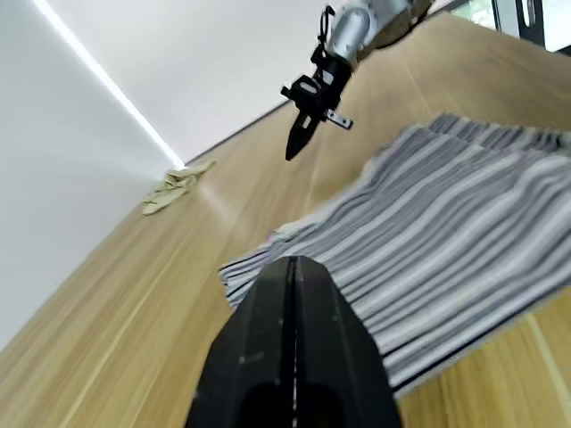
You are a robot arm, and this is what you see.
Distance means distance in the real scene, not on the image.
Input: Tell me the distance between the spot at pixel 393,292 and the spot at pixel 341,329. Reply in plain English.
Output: Best guess: 5.6 inches.
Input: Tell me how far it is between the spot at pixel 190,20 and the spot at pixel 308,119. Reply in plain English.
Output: I'd say 24.2 inches.
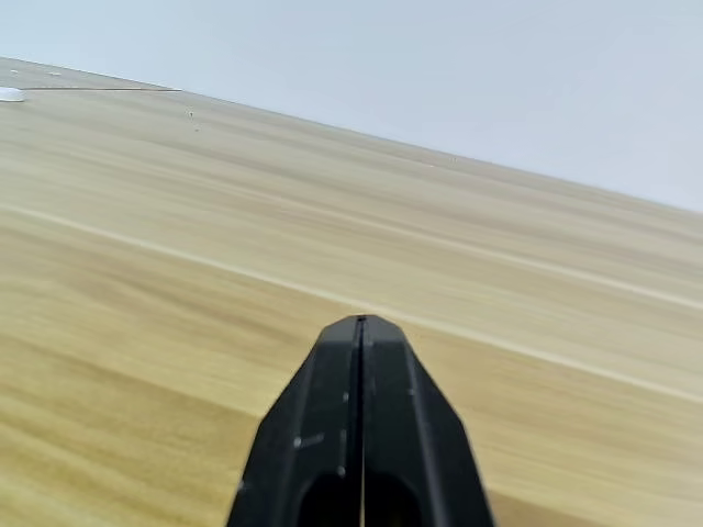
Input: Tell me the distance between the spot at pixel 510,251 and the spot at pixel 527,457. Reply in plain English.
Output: Best guess: 7.9 inches.
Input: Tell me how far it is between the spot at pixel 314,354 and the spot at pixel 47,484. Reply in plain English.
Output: I'd say 4.0 inches.
